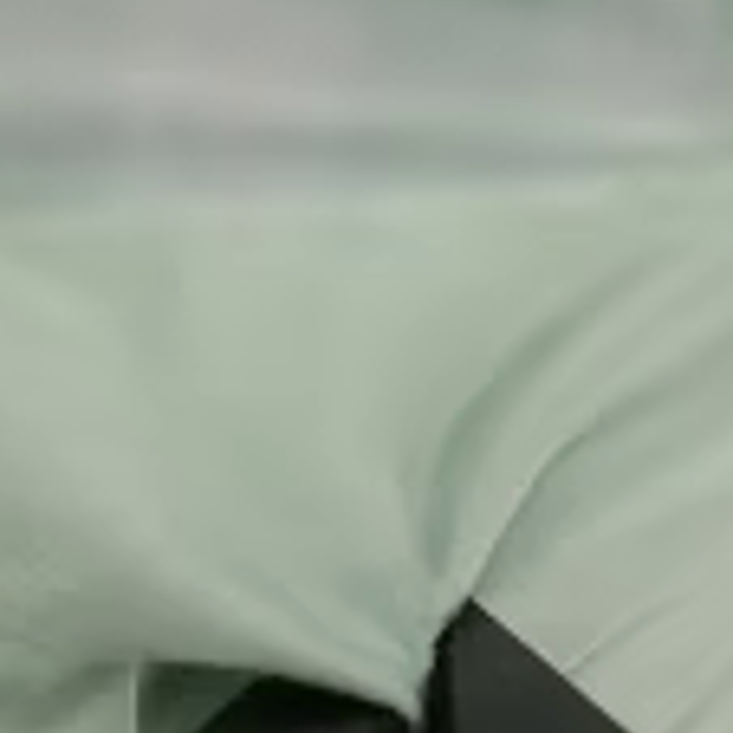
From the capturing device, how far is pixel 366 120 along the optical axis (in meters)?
0.257

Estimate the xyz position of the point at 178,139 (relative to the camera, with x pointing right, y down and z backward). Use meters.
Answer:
(-0.028, -0.035, -0.240)

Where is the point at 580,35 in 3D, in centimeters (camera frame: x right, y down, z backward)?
(3.8, -5.9, -27.6)

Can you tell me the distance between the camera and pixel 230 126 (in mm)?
244

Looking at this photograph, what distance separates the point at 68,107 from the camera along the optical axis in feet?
0.756

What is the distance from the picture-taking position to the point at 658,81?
287 millimetres

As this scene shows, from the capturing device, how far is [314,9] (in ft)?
0.815

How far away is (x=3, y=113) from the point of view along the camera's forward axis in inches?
8.89

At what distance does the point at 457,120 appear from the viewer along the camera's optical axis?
10.45 inches

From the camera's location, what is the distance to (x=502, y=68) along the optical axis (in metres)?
0.269

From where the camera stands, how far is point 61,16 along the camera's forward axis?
8.97 inches
